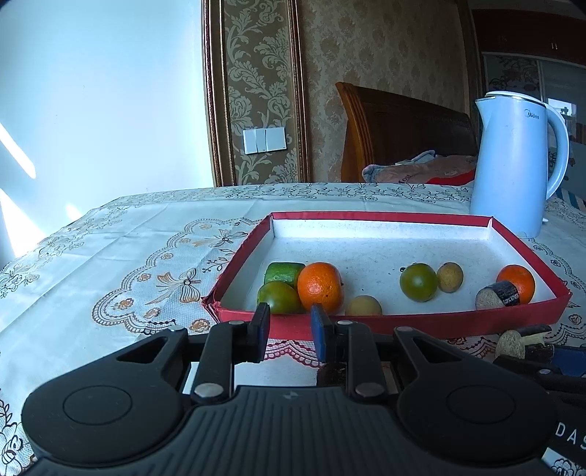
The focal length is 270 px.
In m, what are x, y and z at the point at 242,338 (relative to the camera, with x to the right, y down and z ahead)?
(-0.018, 0.036, 0.098)

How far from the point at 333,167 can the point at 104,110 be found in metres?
1.015

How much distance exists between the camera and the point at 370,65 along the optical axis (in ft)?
3.999

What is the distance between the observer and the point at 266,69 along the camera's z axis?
873 millimetres

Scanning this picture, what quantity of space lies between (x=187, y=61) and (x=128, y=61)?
21.1 centimetres

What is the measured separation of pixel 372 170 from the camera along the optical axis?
3.768 feet

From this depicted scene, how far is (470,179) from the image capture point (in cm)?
120.3

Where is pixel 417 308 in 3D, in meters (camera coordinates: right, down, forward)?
(0.110, 0.056, 0.215)

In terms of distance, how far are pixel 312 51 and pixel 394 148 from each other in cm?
65.2

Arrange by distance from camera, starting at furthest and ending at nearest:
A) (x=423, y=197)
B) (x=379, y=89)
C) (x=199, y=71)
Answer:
(x=379, y=89) > (x=199, y=71) > (x=423, y=197)

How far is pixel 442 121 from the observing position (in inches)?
64.13

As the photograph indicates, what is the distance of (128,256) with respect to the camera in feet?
1.126

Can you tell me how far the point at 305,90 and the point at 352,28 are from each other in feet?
1.834

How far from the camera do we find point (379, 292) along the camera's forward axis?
242mm

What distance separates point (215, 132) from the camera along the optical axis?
33.41 inches

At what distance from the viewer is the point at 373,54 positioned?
47.63 inches

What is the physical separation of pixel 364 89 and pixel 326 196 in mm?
995

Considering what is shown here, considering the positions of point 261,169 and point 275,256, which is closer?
point 275,256

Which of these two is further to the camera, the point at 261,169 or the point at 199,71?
the point at 261,169

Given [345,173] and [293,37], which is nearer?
[293,37]

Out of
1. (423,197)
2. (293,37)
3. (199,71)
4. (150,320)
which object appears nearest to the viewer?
(150,320)

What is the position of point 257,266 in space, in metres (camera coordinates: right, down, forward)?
(-0.035, 0.024, 0.292)

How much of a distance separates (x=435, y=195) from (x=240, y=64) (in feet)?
2.544
